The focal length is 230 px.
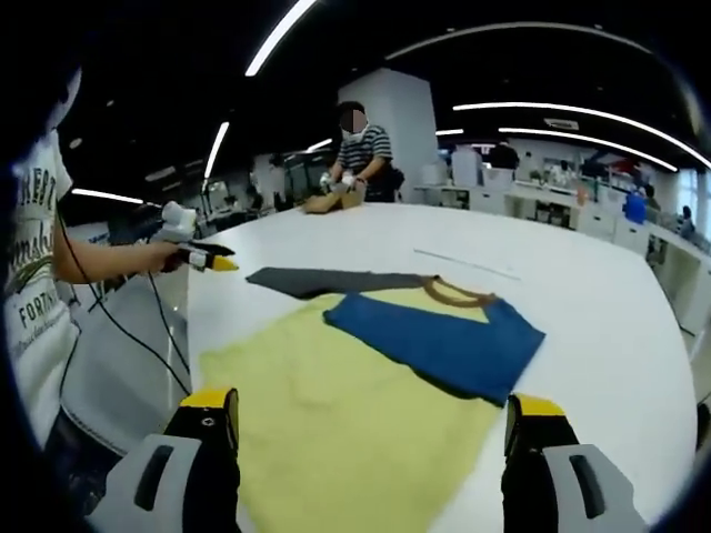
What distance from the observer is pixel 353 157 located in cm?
160.9

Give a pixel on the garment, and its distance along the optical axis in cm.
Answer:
(367,411), 21.3 cm

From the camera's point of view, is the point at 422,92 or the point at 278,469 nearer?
the point at 278,469

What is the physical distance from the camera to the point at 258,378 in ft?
0.862

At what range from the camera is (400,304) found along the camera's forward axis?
375mm

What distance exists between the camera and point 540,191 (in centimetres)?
202.3

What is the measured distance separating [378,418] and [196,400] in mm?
174

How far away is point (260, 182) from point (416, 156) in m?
3.650

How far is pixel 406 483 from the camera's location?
0.455ft

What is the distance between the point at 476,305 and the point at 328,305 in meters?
0.244

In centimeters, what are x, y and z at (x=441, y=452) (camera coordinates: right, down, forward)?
(6.3, 14.2, 15.9)

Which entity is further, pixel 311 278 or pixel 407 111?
pixel 407 111

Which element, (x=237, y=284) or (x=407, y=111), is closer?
(x=237, y=284)

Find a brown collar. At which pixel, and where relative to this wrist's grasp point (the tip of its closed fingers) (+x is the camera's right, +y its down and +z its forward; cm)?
(450, 292), offset (13.1, -4.5, 26.5)

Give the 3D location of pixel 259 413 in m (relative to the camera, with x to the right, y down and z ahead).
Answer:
(-0.120, 0.140, 0.213)

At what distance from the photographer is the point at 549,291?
13.86 inches

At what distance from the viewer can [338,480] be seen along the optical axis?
5.77 inches

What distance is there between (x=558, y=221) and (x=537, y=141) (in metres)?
2.415

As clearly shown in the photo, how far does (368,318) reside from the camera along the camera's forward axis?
35.1 centimetres
